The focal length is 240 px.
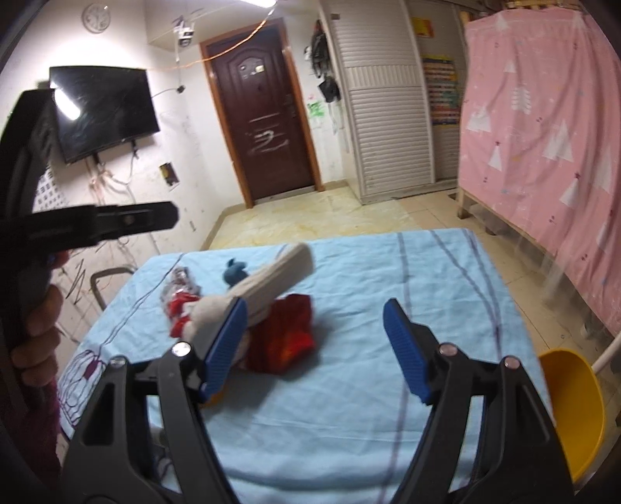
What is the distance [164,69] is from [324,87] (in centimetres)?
151.4

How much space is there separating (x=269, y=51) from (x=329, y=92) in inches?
41.69

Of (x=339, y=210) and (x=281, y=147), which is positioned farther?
(x=281, y=147)

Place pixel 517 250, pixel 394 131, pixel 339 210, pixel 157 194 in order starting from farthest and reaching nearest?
pixel 339 210
pixel 394 131
pixel 157 194
pixel 517 250

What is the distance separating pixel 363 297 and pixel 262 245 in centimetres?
173.8

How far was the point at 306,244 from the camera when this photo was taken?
8.63 inches

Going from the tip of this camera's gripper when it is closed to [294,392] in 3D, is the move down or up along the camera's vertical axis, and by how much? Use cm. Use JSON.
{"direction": "down", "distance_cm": 7.9}

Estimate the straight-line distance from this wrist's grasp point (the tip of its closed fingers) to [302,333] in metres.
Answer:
0.075

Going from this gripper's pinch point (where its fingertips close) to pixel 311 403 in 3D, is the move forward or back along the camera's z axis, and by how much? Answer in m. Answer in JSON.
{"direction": "forward", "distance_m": 0.021}

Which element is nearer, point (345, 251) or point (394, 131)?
point (345, 251)

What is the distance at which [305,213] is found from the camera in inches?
88.00

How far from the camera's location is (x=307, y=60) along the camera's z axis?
186.2 cm

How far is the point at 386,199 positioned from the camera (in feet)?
6.953

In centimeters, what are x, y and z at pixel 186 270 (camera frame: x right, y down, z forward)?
(-17.0, 3.4, 28.4)

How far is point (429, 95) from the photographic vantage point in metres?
1.642

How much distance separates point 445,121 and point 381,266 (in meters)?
2.223

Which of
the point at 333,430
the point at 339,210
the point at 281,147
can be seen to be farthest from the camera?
the point at 281,147

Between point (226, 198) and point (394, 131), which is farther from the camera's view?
point (226, 198)

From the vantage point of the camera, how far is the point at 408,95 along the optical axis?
5.294 ft

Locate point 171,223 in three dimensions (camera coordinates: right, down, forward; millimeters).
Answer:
(-93, -14, 136)

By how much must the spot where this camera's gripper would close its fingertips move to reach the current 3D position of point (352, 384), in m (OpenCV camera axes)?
(0.028, 0.070, 0.028)

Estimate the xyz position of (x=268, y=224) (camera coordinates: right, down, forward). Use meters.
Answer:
(-0.434, -0.184, 2.198)

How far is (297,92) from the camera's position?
6.790 ft

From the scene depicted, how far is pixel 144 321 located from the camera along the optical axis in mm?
257

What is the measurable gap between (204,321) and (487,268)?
28.4 centimetres

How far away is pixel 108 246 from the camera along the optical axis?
87.5 centimetres

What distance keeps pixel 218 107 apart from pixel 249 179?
900 millimetres
